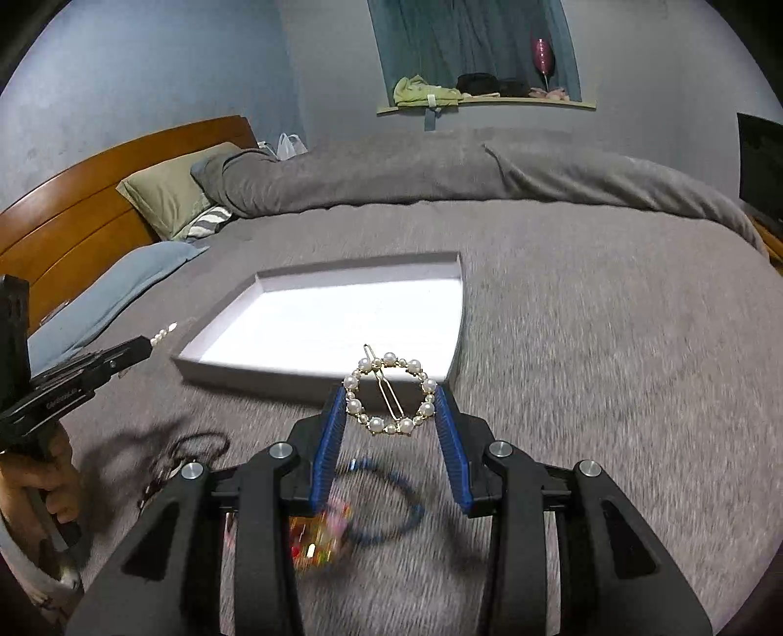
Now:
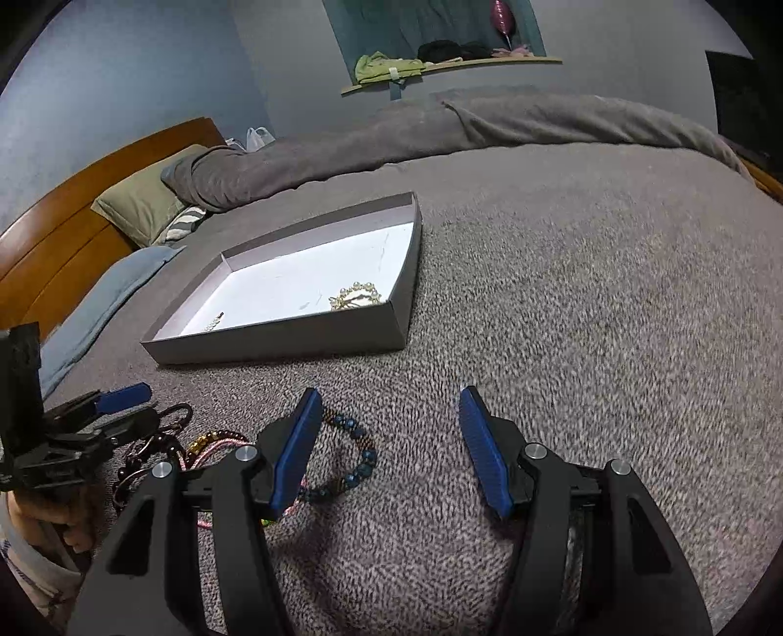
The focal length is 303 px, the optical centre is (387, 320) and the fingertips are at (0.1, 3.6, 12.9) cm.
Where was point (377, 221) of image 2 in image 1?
[419, 273]
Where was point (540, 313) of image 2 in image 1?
[568, 399]
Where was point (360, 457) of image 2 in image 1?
[409, 510]
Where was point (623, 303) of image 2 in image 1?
[636, 395]
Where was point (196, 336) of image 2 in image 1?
[232, 368]
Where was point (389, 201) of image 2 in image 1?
[435, 257]
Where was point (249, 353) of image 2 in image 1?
[289, 393]
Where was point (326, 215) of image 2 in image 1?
[371, 257]
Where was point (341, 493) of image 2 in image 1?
[392, 541]
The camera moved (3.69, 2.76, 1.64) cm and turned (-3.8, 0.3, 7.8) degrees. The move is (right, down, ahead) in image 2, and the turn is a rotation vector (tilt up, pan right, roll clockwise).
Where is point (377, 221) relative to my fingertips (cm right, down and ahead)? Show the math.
Same point in image 1: (419, 273)
Lens distortion: small
Corrected for the turn = (419, 273) rotated by (3.8, -0.3, -7.8) degrees = (410, 248)
Shift in x = 410 - 377 = 33 px
Pixels from centre = 410 - 387 = 23 px
Depth = (focal length × move right - pixels from centre × move ahead) / shift = (303 × 3.69 - 23 × 1.64) / 33 = (1118.07 - 37.72) / 33 = 1080.35 / 33 = 32.7 cm
Right of the camera ≈ -1.2 cm
Down from the camera ≈ -11.1 cm
From the fingertips = (right, down, depth) - fingertips = (-1.2, -11.1, 32.7) - (0.1, 3.6, 12.9) = (-1.3, -14.7, 19.8) cm
Would closing now pinch that exact spot? no
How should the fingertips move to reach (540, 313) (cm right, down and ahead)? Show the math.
Same point in image 1: (568, 399)
Lens distortion: too large to triangulate
Depth by eye ≈ 15.9 cm
Right of the camera ≈ 8.8 cm
Down from the camera ≈ -0.4 cm
From the fingertips = (right, down, depth) - fingertips = (8.8, -0.4, 15.9) - (0.1, 3.6, 12.9) = (8.7, -4.0, 3.0) cm
Would closing now pinch that exact spot? no
